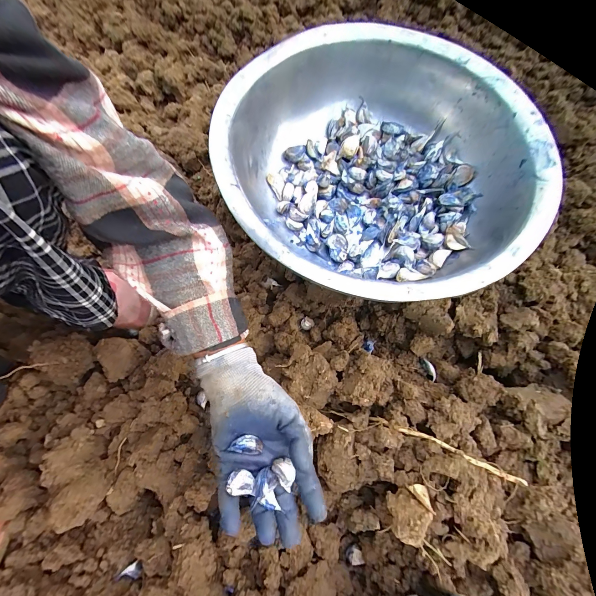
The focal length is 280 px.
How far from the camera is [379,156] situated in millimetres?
408

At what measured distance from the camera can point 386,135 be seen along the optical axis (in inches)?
16.80

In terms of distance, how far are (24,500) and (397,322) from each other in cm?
54.0

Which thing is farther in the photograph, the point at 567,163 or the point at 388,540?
the point at 567,163

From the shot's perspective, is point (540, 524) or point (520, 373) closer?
point (540, 524)

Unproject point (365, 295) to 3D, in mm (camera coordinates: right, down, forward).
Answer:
(60, -2, 245)

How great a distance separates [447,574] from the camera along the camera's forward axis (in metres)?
0.265

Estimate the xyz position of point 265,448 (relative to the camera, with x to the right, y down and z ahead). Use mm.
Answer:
(-32, 148, 271)

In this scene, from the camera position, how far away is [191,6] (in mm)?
861

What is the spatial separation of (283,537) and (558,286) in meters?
0.426

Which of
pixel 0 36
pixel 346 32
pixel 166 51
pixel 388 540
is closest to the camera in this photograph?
pixel 0 36

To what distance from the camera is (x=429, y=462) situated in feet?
0.861

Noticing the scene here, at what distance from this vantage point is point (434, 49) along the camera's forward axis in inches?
14.11

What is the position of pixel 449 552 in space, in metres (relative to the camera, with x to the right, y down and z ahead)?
(0.144, 0.242, 0.262)

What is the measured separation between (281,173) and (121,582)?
1.822ft

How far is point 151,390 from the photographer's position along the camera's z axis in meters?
0.368

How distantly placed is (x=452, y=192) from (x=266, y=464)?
40.8cm

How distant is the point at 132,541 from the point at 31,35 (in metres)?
0.496

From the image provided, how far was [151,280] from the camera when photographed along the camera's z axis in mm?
272

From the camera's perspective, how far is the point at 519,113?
32.7 centimetres

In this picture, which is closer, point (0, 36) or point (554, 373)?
point (0, 36)

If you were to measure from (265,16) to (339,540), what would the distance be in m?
1.162

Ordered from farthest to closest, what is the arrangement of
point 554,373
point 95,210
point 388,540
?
point 554,373 → point 388,540 → point 95,210
